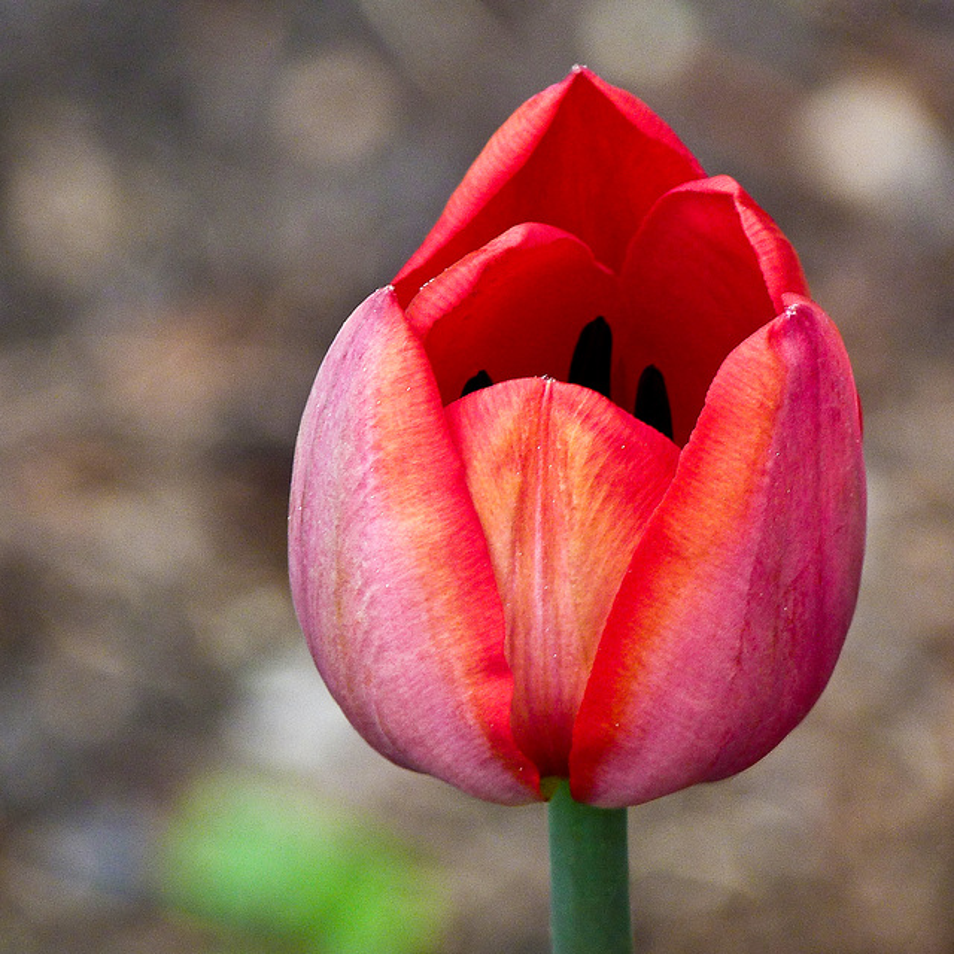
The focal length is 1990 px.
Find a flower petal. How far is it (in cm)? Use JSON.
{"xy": [401, 567], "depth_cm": 16.6}
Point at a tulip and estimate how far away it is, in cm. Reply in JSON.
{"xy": [582, 474], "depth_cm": 16.8}
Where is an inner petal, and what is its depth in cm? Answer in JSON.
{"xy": [556, 534], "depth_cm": 16.8}
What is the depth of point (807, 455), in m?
0.163
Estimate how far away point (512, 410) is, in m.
0.168
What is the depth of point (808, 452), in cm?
16.3
